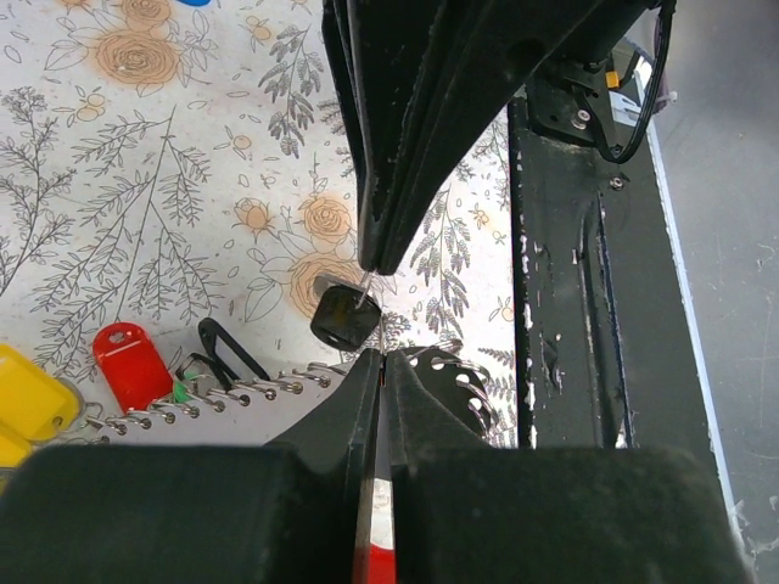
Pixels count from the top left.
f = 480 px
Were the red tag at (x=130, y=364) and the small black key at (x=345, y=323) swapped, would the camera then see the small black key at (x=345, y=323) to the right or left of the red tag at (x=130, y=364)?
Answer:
left
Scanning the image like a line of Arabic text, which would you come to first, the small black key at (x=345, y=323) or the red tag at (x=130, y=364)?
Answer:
the small black key
